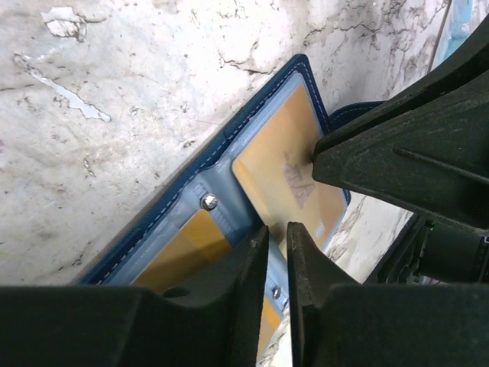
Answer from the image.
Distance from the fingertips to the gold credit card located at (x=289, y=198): 16 mm.
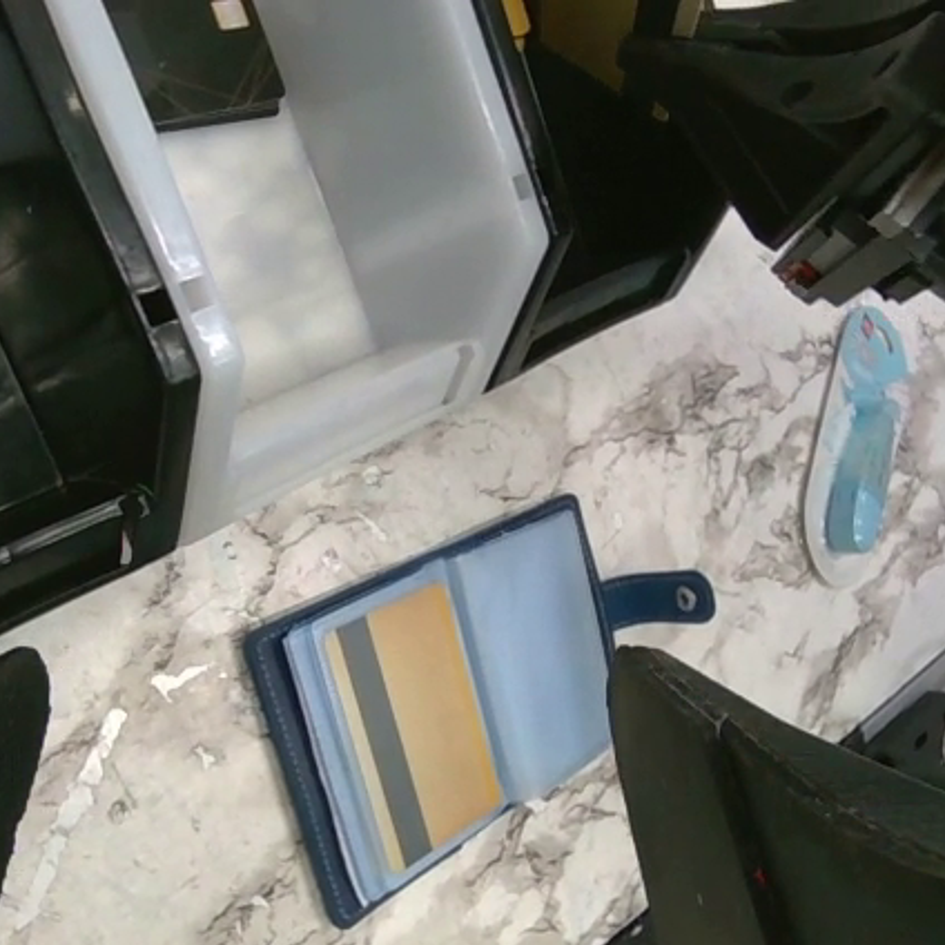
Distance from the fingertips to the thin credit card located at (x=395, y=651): 175 mm.
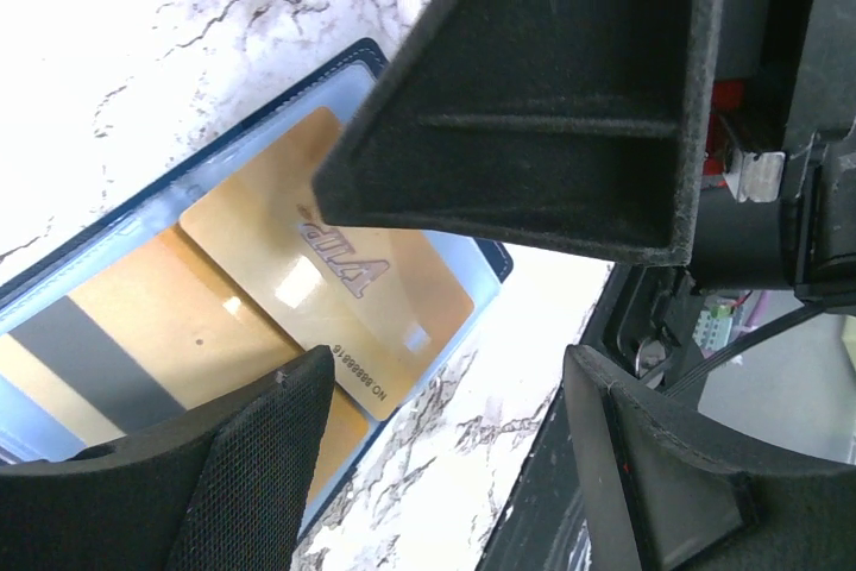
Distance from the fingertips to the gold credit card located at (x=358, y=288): 36 mm.
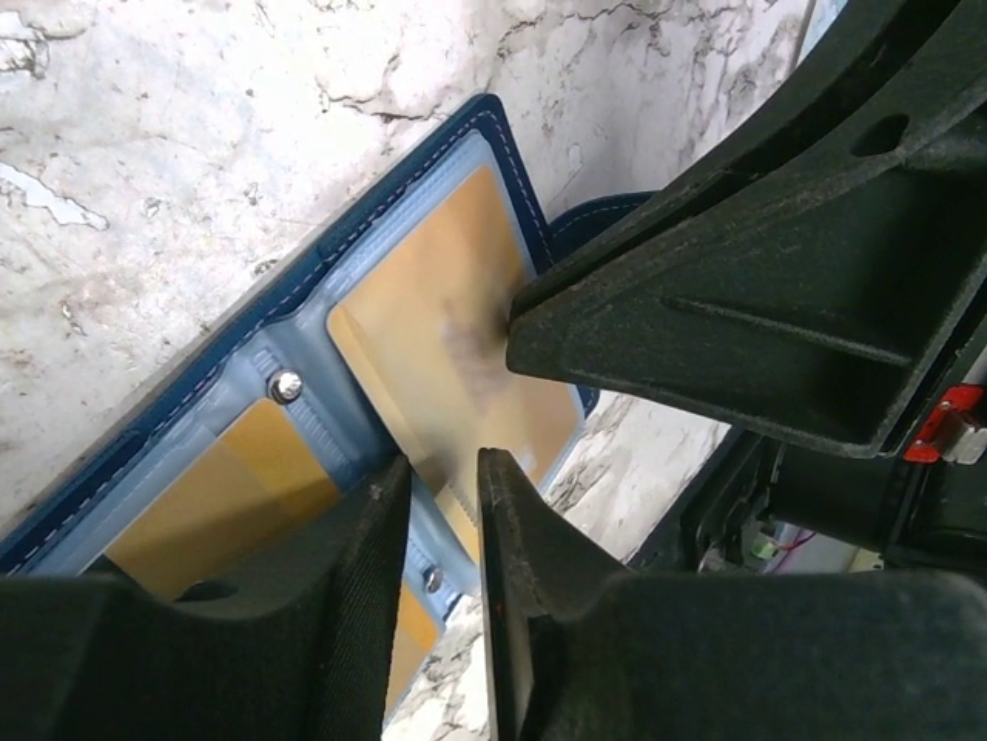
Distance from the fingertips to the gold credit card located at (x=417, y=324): 32 mm.
